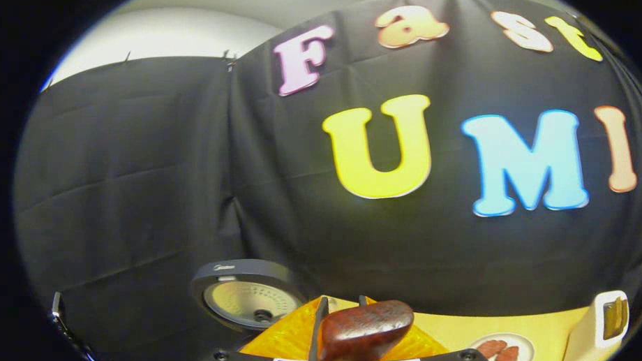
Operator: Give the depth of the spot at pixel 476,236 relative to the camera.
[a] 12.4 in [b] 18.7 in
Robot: [b]
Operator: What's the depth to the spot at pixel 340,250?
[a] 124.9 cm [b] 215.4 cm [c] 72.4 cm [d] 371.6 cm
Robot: [c]
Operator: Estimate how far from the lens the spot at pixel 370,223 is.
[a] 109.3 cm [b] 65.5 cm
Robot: [b]
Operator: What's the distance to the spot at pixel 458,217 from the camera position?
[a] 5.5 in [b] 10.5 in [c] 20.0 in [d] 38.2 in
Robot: [c]
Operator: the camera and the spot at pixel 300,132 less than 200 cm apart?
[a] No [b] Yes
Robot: [b]
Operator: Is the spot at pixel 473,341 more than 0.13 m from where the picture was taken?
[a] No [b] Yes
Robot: [b]
